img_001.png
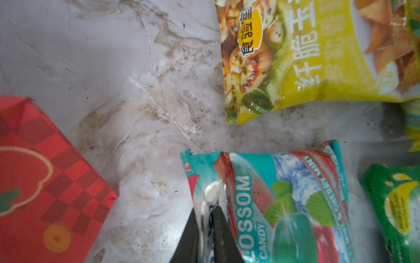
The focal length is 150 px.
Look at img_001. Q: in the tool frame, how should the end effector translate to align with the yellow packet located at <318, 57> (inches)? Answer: right 3.1 inches and up 3.3 inches
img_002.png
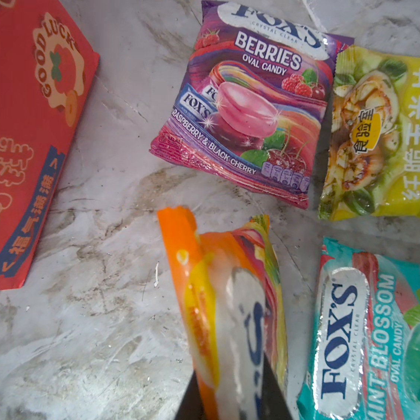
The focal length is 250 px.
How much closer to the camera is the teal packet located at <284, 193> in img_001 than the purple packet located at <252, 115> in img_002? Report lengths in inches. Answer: 3.8 inches
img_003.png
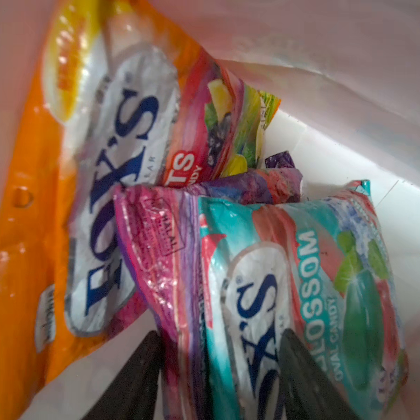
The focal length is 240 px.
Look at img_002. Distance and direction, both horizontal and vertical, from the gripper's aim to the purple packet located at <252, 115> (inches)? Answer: right 0.7 inches and up 2.7 inches
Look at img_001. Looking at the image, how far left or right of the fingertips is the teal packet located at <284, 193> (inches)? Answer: right 2.1 inches
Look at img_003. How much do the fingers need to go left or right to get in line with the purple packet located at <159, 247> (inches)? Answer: left 0.8 inches
